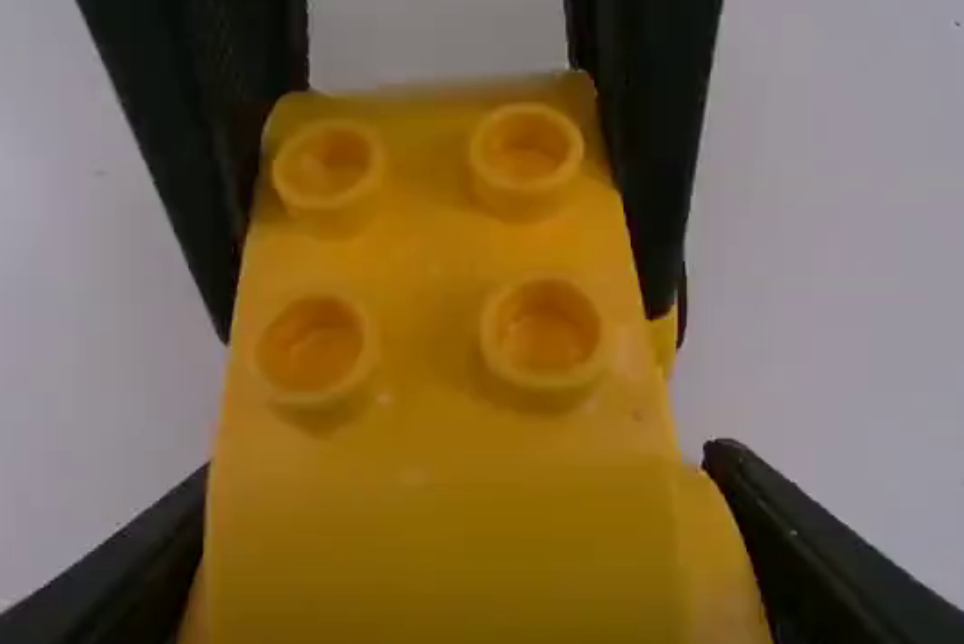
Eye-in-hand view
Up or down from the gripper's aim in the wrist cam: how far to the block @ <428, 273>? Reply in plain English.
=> Approximately 40 mm up.
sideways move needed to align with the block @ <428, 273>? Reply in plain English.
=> It comes to 5 mm left.
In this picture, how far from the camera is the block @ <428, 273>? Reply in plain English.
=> Roughly 65 mm.
